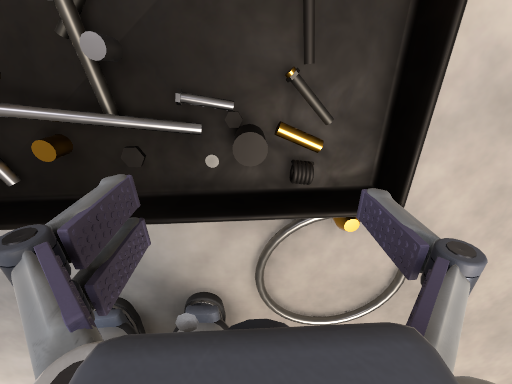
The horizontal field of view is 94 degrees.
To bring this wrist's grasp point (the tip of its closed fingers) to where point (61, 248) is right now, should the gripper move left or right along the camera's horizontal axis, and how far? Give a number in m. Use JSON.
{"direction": "left", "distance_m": 0.068}

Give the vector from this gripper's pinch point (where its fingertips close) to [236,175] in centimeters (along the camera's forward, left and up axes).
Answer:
(19.5, 2.5, 3.1)

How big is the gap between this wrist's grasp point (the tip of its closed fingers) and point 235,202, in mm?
185

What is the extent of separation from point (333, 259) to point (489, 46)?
1.147 feet

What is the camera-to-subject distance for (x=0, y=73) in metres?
0.261

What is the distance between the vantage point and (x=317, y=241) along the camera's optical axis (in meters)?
0.398

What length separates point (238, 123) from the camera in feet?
0.954

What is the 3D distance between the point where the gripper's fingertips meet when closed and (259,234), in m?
0.262

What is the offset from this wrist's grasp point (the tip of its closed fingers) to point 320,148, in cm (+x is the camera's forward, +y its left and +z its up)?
(16.4, -8.3, 6.3)

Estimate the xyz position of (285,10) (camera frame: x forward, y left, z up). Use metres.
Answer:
(0.246, -0.031, 0.189)

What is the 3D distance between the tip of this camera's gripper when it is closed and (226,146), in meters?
0.192

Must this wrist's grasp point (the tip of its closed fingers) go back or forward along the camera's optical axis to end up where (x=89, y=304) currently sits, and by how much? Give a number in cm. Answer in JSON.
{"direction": "back", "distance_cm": 3.6}

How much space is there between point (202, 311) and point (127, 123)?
32.8 centimetres

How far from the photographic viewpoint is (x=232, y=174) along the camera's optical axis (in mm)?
326

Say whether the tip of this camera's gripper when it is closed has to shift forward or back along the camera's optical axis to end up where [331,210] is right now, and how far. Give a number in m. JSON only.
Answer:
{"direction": "forward", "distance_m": 0.160}

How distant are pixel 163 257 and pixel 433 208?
448 millimetres

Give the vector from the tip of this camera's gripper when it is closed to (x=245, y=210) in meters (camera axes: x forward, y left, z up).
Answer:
(0.164, 0.011, -0.015)

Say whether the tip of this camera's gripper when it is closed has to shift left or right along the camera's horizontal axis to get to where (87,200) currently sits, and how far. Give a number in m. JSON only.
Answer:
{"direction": "left", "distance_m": 0.065}

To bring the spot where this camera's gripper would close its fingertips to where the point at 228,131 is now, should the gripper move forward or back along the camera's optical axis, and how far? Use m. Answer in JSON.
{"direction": "forward", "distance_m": 0.167}

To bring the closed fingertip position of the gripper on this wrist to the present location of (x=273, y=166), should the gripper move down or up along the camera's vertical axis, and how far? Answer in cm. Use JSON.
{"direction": "up", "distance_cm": 4.3}
